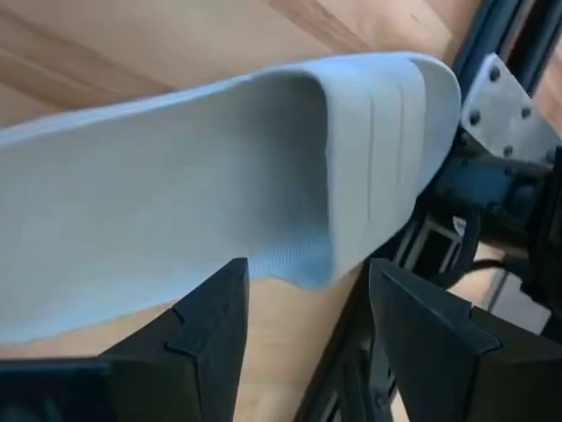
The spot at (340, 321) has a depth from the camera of 10.3 inches.
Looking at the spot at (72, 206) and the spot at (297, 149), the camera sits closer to the spot at (72, 206).
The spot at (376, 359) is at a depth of 9.5 inches.
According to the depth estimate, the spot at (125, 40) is 6.0 inches from the camera.
